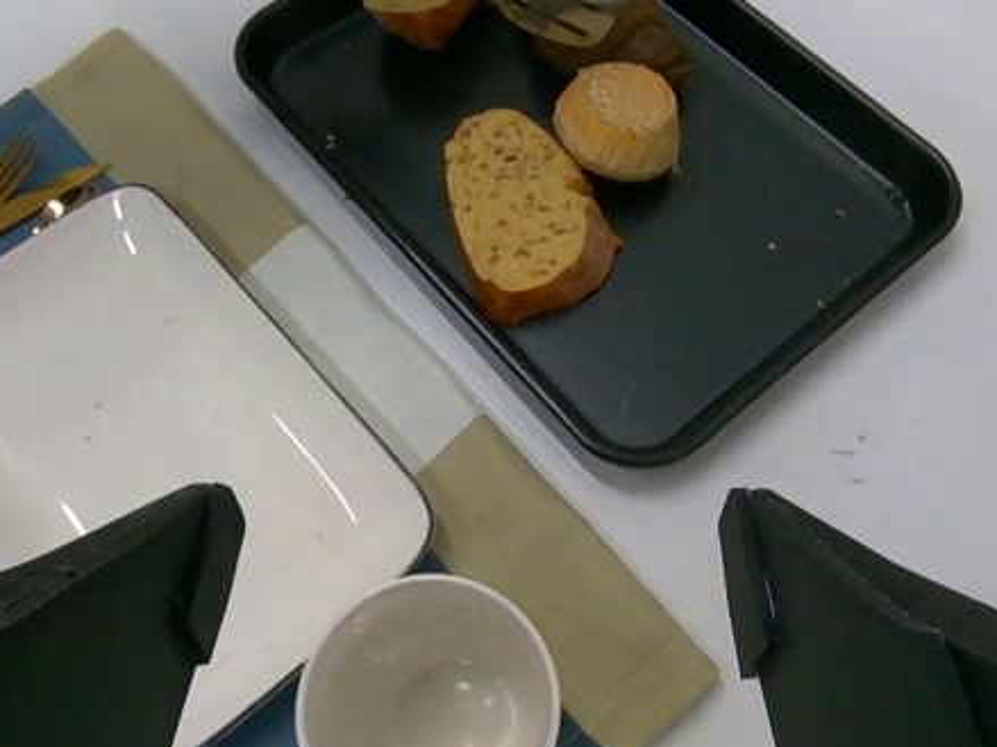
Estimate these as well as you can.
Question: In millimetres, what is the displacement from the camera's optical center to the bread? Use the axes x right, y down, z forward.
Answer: (68, -191, 471)

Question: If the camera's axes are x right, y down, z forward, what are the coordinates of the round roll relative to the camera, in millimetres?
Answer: (51, -134, 432)

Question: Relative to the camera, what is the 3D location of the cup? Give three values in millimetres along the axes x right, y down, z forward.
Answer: (-32, 127, 355)

